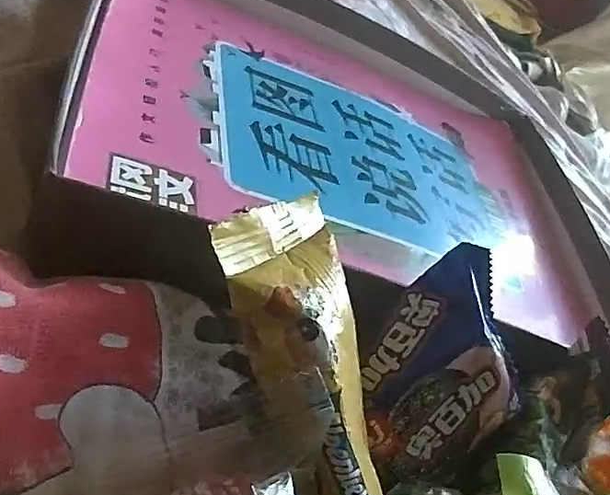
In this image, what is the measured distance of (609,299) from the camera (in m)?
0.307

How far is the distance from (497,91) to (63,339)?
0.511 m

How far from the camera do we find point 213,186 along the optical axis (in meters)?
0.200

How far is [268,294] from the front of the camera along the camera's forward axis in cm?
11.0

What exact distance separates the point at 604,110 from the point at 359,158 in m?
1.710

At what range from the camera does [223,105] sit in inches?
9.47

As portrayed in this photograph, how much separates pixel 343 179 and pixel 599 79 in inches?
67.56

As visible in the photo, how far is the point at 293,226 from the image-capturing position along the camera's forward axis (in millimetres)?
125

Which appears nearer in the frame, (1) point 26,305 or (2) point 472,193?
(1) point 26,305

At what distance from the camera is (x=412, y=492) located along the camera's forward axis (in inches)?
5.85

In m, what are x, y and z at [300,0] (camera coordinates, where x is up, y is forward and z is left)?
(0.152, 0.326, -0.002)

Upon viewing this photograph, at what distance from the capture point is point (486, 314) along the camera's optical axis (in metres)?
0.157

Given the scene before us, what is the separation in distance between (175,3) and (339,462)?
0.254 meters

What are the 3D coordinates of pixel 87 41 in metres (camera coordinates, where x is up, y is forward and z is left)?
(0.084, 0.202, 0.080)

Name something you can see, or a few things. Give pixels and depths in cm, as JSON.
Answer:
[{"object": "yellow bar", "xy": [291, 332], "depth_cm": 11.1}]

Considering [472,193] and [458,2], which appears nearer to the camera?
[472,193]

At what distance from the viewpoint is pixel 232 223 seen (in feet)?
0.371

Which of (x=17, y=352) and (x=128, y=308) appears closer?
(x=17, y=352)
